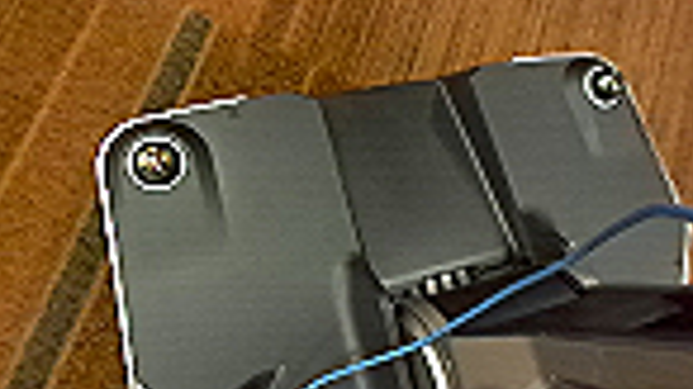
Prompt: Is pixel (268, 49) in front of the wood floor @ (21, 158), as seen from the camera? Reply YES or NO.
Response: NO

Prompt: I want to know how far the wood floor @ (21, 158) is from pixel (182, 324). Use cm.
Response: 46.3

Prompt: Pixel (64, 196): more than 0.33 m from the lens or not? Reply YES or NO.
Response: YES

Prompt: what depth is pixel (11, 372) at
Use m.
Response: 0.594

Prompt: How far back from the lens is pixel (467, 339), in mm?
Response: 313

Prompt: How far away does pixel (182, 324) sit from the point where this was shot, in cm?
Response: 37.5

